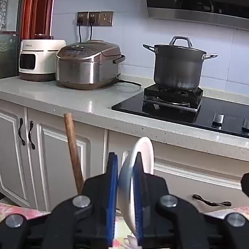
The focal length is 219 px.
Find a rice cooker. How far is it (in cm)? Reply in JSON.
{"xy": [87, 66], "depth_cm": 92.8}
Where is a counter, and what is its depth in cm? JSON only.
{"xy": [90, 107], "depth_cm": 73.7}
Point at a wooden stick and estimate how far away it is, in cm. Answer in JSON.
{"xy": [76, 156], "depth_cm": 14.6}
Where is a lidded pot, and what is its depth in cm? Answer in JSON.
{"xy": [179, 66], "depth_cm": 76.8}
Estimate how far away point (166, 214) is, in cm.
7.1
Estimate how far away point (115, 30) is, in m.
1.215
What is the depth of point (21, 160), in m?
0.942
